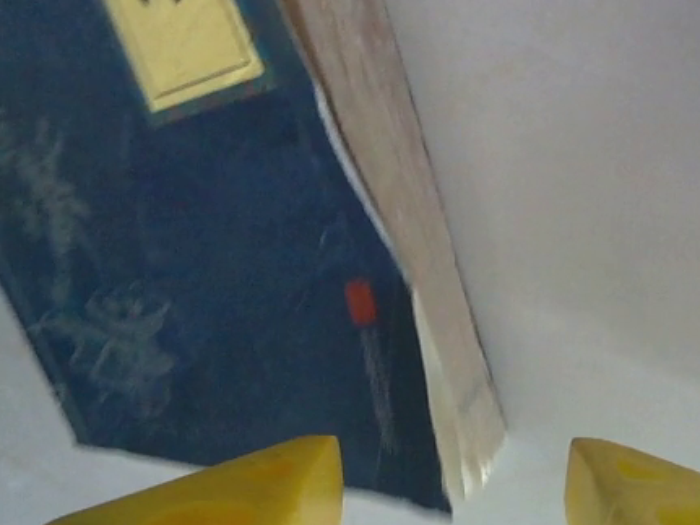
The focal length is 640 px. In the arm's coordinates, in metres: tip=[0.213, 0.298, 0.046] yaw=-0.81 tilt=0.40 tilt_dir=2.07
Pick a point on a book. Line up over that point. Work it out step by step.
Book: pixel (171, 176)
Where the gripper would land: (516, 365)
Error right in the picture ~ -0.065 m
Error up in the picture ~ 0.033 m
Picture right, in the arm's axes = (cos(yaw), sin(yaw)) = (cos(-0.81), sin(-0.81)) = (0.689, -0.724)
Picture up, in the arm's axes = (-sin(yaw), cos(yaw)) = (0.724, 0.689)
Move = error right * picture right + error up * picture up = -0.065 * (0.689, -0.724) + 0.033 * (0.724, 0.689) = (-0.021, 0.070) m
Goal = tip + move = (0.213, 0.298) + (-0.021, 0.070) = (0.192, 0.368) m
Distance to move = sqrt((-0.021)**2 + 0.070**2) = 0.073 m
Lined up before the move (within 0.02 m)? 0.073 >= 0.02, so no
